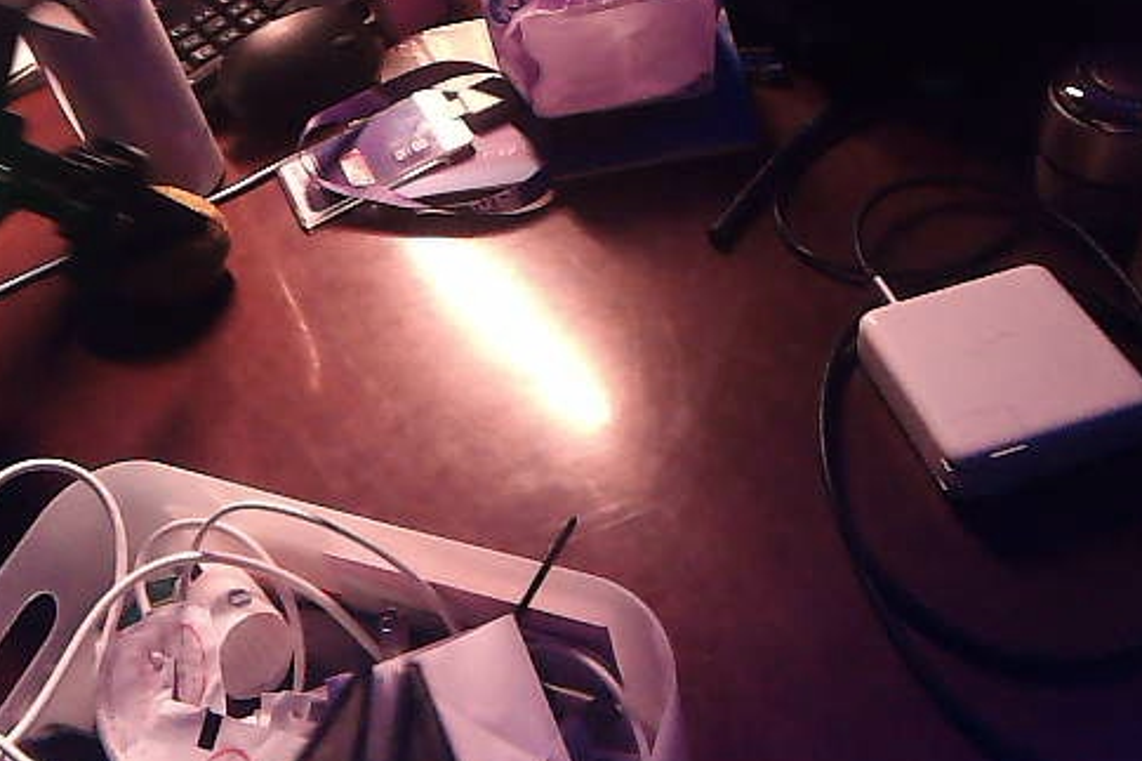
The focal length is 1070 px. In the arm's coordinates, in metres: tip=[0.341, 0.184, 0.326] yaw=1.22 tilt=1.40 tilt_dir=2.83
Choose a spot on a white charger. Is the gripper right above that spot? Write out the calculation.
White charger: at (994, 368)
Where the gripper would land: below the image
Gap right in the image ≈ 0.156 m
Gap up in the image ≈ 0.237 m
Image right, in the arm's axes = (cos(yaw), sin(yaw)) = (cos(1.22), sin(1.22)) = (0.344, 0.939)
Image up, in the arm's axes = (-sin(yaw), cos(yaw)) = (-0.939, 0.344)
Move = gap right × image right + gap up × image up = 0.156 × (0.344, 0.939) + 0.237 × (-0.939, 0.344) = (-0.169, 0.228) m
New position = tip + move = (0.341, 0.184) + (-0.169, 0.228) = (0.172, 0.412) m
Length of the move = √((-0.169)² + 0.228²) = 0.284 m
Lined up (within 0.02 m)? 0.284 ≥ 0.02, so no
